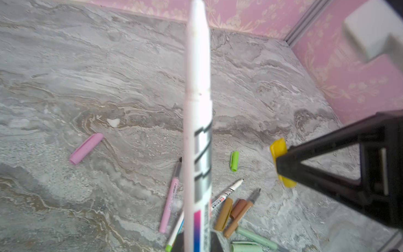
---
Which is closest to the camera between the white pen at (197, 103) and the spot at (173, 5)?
white pen at (197, 103)
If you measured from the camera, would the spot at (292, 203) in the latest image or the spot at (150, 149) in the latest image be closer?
spot at (150, 149) in the latest image
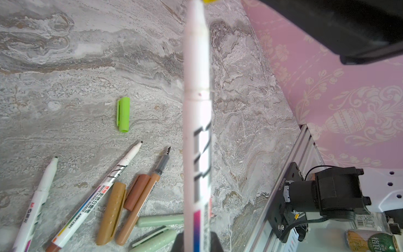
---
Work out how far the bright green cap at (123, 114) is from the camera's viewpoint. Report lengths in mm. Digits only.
228
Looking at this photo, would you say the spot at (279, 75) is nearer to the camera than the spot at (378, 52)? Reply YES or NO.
NO.
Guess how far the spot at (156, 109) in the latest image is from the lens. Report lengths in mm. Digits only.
272
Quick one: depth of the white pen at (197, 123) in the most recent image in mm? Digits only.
61
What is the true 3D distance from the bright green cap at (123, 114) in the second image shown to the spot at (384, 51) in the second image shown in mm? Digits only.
228
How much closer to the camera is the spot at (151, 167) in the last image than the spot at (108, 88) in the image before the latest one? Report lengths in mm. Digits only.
122
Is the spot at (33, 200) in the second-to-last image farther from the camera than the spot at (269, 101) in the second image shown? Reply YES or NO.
NO.
